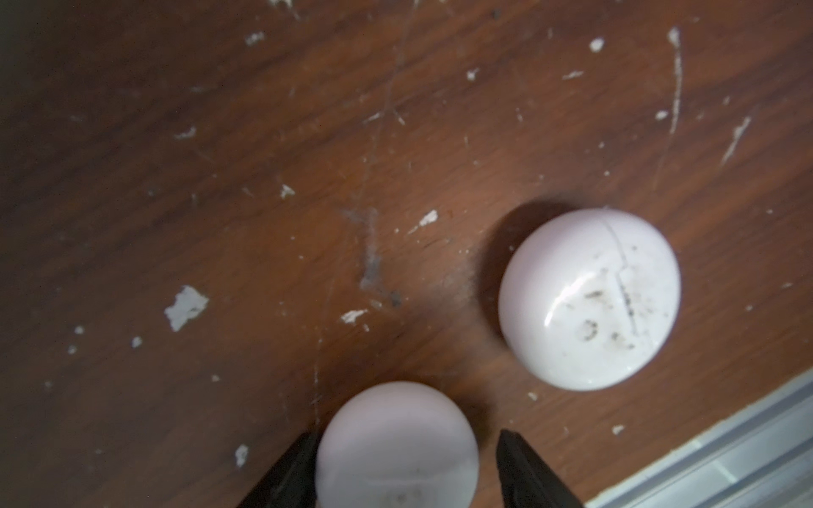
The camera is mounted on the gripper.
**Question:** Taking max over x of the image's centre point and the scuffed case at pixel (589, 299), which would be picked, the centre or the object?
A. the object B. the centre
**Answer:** A

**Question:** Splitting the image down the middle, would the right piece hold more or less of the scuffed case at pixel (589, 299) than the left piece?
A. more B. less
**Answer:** A

